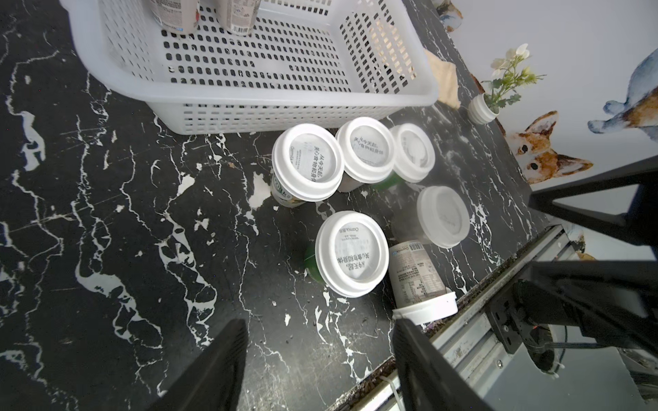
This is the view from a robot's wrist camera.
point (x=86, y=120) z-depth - 20.4cm
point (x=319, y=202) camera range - 29.1cm
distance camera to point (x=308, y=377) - 22.8cm
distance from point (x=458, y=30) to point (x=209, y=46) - 71.8cm
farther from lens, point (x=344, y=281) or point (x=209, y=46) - point (x=209, y=46)
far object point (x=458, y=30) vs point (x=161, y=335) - point (x=458, y=30)
